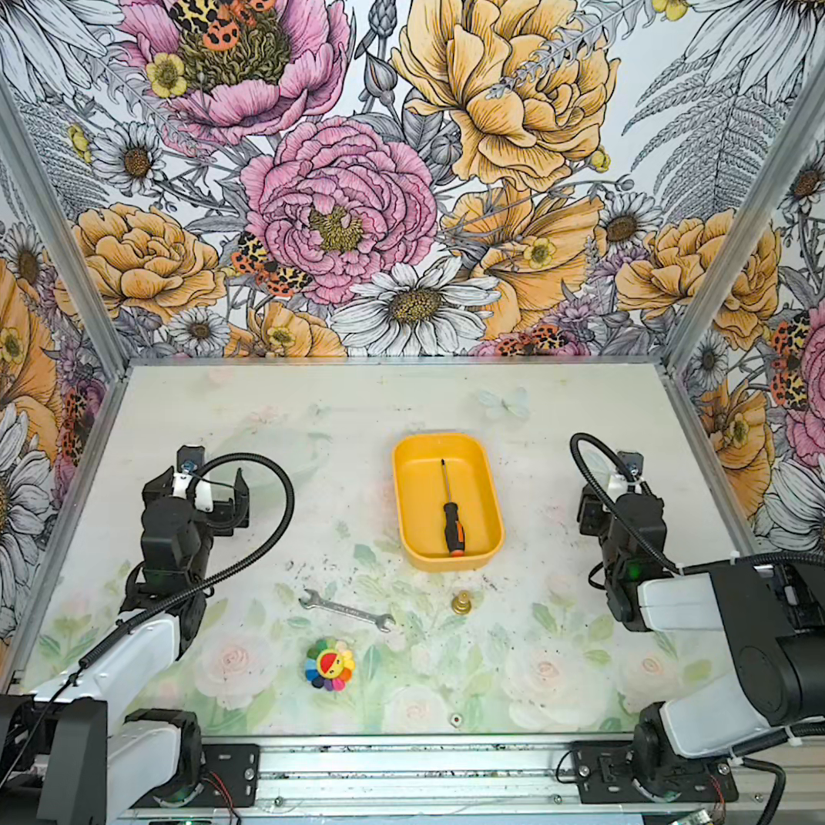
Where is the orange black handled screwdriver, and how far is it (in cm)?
(455, 537), 94.2 cm
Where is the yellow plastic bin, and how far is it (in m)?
(472, 476), 1.056 m
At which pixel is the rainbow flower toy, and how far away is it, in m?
(329, 660), 0.832 m
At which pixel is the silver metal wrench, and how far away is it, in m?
(314, 601), 0.901 m
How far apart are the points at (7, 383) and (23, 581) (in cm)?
32.1
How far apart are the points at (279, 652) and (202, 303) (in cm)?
67.9
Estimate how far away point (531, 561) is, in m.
0.951
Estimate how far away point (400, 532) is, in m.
0.911
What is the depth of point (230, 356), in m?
1.285
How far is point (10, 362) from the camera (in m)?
0.917
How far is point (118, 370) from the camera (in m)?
1.266
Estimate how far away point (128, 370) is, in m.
1.253
